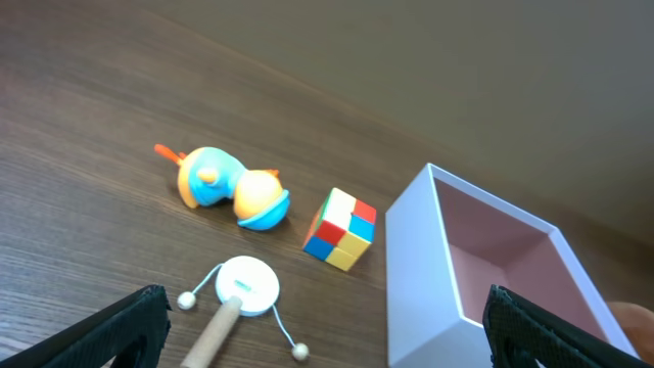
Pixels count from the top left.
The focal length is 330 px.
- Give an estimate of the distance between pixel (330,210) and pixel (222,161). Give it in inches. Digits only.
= 4.1
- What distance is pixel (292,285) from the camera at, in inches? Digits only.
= 11.3
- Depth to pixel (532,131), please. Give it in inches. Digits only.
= 25.0
